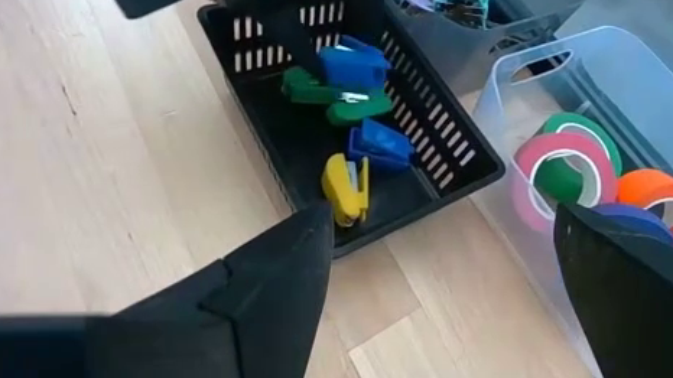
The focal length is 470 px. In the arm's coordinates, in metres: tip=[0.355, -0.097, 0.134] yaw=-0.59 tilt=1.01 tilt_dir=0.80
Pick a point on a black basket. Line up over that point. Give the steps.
Black basket: at (457, 166)
Going straight down, the gripper lands at: (340, 356)
Gap right in the image ≈ 0.056 m
Gap up in the image ≈ 0.103 m
Image right, in the arm's axes = (cos(yaw), sin(yaw)) = (cos(-0.59), sin(-0.59)) = (0.831, -0.556)
Image up, in the arm's axes = (-sin(yaw), cos(yaw)) = (0.556, 0.831)
Move = gap right * image right + gap up * image up = 0.056 * (0.831, -0.556) + 0.103 * (0.556, 0.831) = (0.104, 0.054) m
Goal = tip + move = (0.355, -0.097) + (0.104, 0.054) = (0.459, -0.043) m
Distance to move = sqrt(0.104^2 + 0.054^2) = 0.117 m
Lined up before moving (within 0.02 m)? 0.117 >= 0.02, so no
